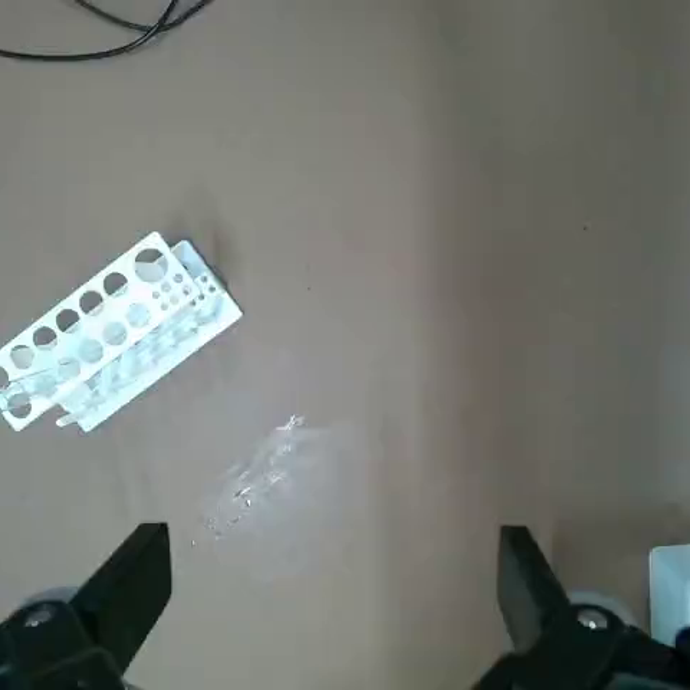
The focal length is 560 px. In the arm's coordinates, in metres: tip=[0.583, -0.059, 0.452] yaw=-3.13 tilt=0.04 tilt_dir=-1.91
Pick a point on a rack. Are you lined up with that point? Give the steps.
Rack: at (105, 352)
Going straight down, the gripper lands at: (361, 363)
Gap right in the picture ≈ -0.230 m
Gap up in the picture ≈ 0.021 m
Picture right, in the arm's axes = (cos(yaw), sin(yaw)) = (cos(-3.13), sin(-3.13)) = (-1.000, -0.012)
Picture up, in the arm's axes = (-sin(yaw), cos(yaw)) = (0.012, -1.000)
Move = gap right * picture right + gap up * picture up = -0.230 * (-1.000, -0.012) + 0.021 * (0.012, -1.000) = (0.230, -0.018) m
New position = tip + move = (0.583, -0.059) + (0.230, -0.018) = (0.813, -0.077) m
Length of the move = sqrt(0.230^2 + (-0.018)^2) = 0.231 m
Lined up (within 0.02 m)? 0.231 >= 0.02, so no
